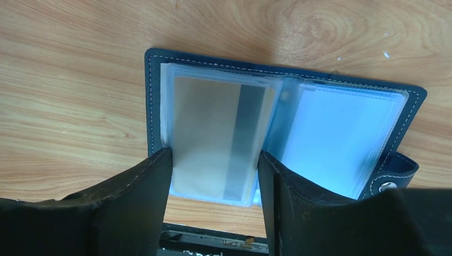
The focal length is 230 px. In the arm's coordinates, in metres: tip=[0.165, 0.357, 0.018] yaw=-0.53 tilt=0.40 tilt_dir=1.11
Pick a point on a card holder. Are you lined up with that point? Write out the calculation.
Card holder: at (231, 109)
Where the gripper would land: (214, 154)
Offset right in the picture ≈ 0.011 m
Offset up in the picture ≈ 0.034 m
Picture right, in the arm's axes = (cos(yaw), sin(yaw)) = (cos(-0.53), sin(-0.53)) = (0.863, -0.506)
Picture up, in the arm's axes = (-sin(yaw), cos(yaw)) = (0.506, 0.863)
Move = offset right · picture right + offset up · picture up = 0.011 · (0.863, -0.506) + 0.034 · (0.506, 0.863) = (0.027, 0.024) m
Target = tip + move = (0.165, 0.357) + (0.027, 0.024) = (0.192, 0.381) m
Distance to move = √(0.027² + 0.024²) = 0.036 m
Lined up (within 0.02 m)? 0.036 ≥ 0.02, so no
